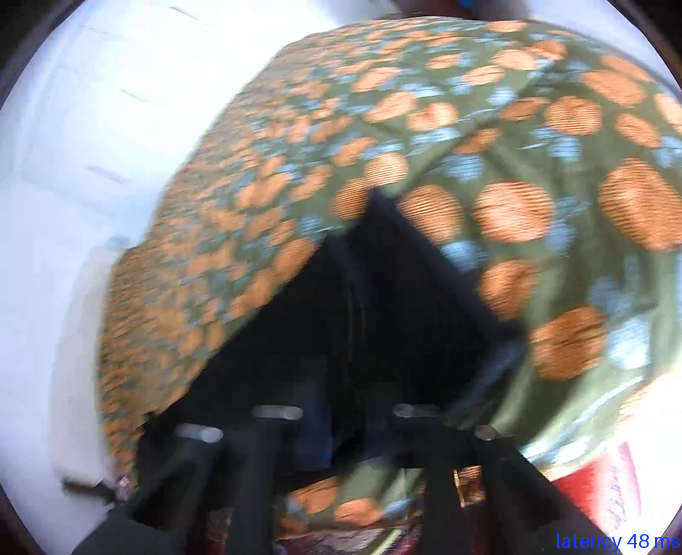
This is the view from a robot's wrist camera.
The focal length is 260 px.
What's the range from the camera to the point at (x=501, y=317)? Approximately 3.9 inches.
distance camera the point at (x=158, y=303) Roughly 22.0 inches from the viewpoint.
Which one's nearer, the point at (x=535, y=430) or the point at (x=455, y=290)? Looks like the point at (x=535, y=430).
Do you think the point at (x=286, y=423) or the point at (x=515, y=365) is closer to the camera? The point at (x=286, y=423) is the nearer one.
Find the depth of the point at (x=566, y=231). About 3.4 inches.
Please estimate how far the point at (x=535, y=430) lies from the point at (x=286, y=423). Approximately 3.8 inches.
